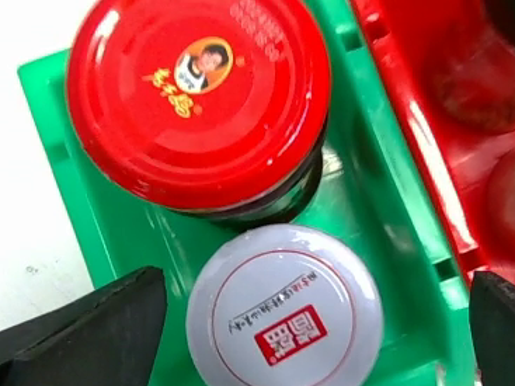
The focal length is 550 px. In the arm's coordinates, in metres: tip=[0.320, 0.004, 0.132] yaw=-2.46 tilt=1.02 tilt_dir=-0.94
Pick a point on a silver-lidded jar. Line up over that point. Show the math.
Silver-lidded jar: pixel (284, 324)
Going straight down, the gripper lands at: (312, 281)
Offset right in the image: about -0.009 m
Offset up in the image: about -0.012 m
Image right, in the arm's axes = (cos(yaw), sin(yaw)) = (cos(-2.46), sin(-2.46)) = (-0.777, -0.630)
Image up, in the arm's axes = (-sin(yaw), cos(yaw)) = (0.630, -0.777)
Move = offset right * image right + offset up * image up = -0.009 * (-0.777, -0.630) + (-0.012) * (0.630, -0.777) = (-0.001, 0.015) m
Target = tip + move = (0.320, 0.004) + (-0.001, 0.015) = (0.319, 0.019) m
Length of the move = sqrt((-0.001)^2 + 0.015^2) = 0.015 m
Lined up already (within 0.02 m)? 0.015 < 0.02, so yes
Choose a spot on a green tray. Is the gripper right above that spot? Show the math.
Green tray: pixel (108, 244)
Going straight down, the gripper lands at: (312, 281)
Offset right in the image: about -0.070 m
Offset up in the image: about 0.013 m
Image right, in the arm's axes = (cos(yaw), sin(yaw)) = (cos(-2.46), sin(-2.46)) = (-0.777, -0.630)
Image up, in the arm's axes = (-sin(yaw), cos(yaw)) = (0.630, -0.777)
Move = offset right * image right + offset up * image up = -0.070 * (-0.777, -0.630) + 0.013 * (0.630, -0.777) = (0.063, 0.034) m
Target = tip + move = (0.320, 0.004) + (0.063, 0.034) = (0.383, 0.038) m
Length of the move = sqrt(0.063^2 + 0.034^2) = 0.072 m
Lined up (within 0.02 m)? 0.072 >= 0.02, so no
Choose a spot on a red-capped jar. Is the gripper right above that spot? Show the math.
Red-capped jar: pixel (197, 83)
Going straight down, the gripper lands at: (312, 281)
Offset right in the image: about -0.030 m
Offset up in the image: about 0.047 m
Image right, in the arm's axes = (cos(yaw), sin(yaw)) = (cos(-2.46), sin(-2.46)) = (-0.777, -0.630)
Image up, in the arm's axes = (-sin(yaw), cos(yaw)) = (0.630, -0.777)
Move = offset right * image right + offset up * image up = -0.030 * (-0.777, -0.630) + 0.047 * (0.630, -0.777) = (0.053, -0.018) m
Target = tip + move = (0.320, 0.004) + (0.053, -0.018) = (0.373, -0.014) m
Length of the move = sqrt(0.053^2 + (-0.018)^2) = 0.056 m
Lined up (within 0.02 m)? 0.056 >= 0.02, so no
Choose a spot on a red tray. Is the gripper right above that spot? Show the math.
Red tray: pixel (389, 31)
Going straight down, the gripper lands at: (312, 281)
Offset right in the image: about 0.027 m
Offset up in the image: about 0.090 m
Image right, in the arm's axes = (cos(yaw), sin(yaw)) = (cos(-2.46), sin(-2.46)) = (-0.777, -0.630)
Image up, in the arm's axes = (-sin(yaw), cos(yaw)) = (0.630, -0.777)
Move = offset right * image right + offset up * image up = 0.027 * (-0.777, -0.630) + 0.090 * (0.630, -0.777) = (0.036, -0.087) m
Target = tip + move = (0.320, 0.004) + (0.036, -0.087) = (0.356, -0.083) m
Length of the move = sqrt(0.036^2 + (-0.087)^2) = 0.094 m
Lined up (within 0.02 m)? 0.094 >= 0.02, so no
